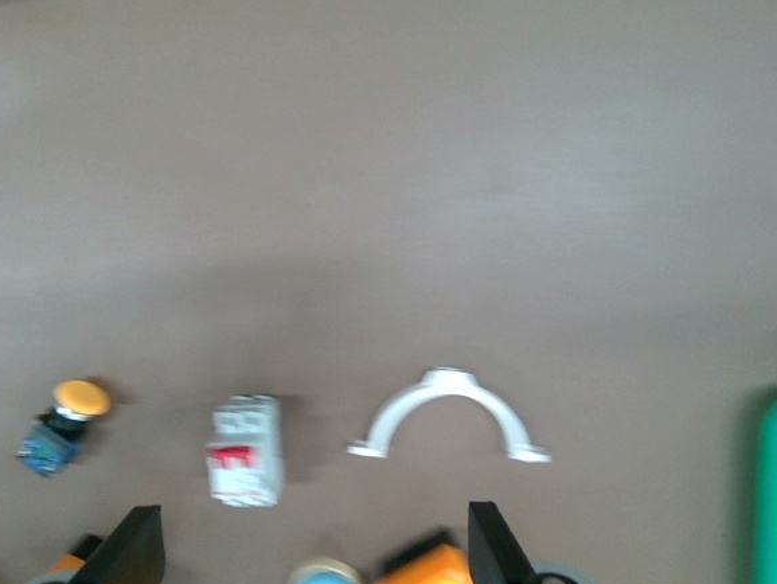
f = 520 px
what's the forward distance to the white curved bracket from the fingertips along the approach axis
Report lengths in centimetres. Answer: The approach-axis offset between the TCP and the white curved bracket is 25.4 centimetres.
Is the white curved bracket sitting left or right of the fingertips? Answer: Relative to my fingers, the white curved bracket is on my right.
